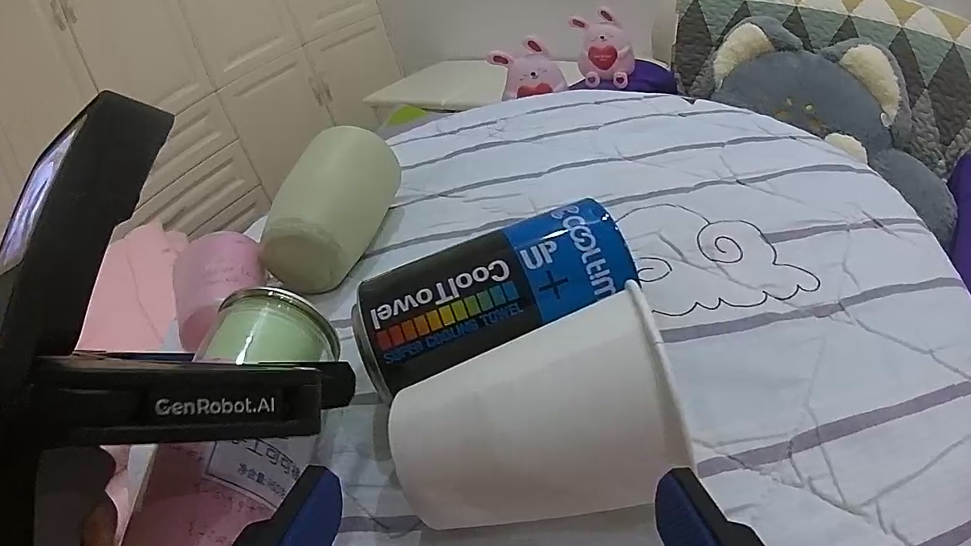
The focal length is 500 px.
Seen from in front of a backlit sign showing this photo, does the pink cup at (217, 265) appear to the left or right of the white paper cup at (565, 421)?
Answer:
left
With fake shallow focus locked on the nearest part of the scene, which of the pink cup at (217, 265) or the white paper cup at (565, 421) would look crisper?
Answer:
the white paper cup
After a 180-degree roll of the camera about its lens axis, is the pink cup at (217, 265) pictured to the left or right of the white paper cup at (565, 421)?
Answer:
right
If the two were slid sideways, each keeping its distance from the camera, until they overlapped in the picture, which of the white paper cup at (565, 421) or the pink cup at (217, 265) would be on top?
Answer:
the white paper cup
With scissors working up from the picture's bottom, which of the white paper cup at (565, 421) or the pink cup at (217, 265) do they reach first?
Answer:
the white paper cup
